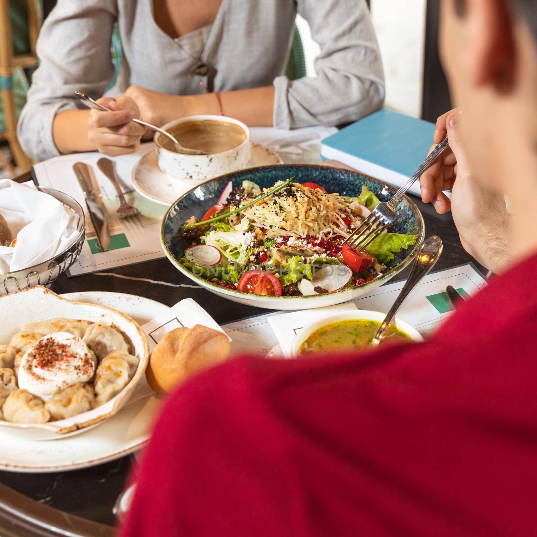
Input: Depth reading at the coffee saucer at pixel (x=178, y=187)?
Output: Estimated at 36.7 inches.
Input: how big is the bowl of soup at pixel (x=349, y=333) lengthwise
Output: Estimated 4.2 inches.
Input: Which of these is closer to the viewer: the soup spoon at pixel (x=140, y=122) or the silver fork at pixel (x=391, y=205)?
Output: The closer one is the silver fork.
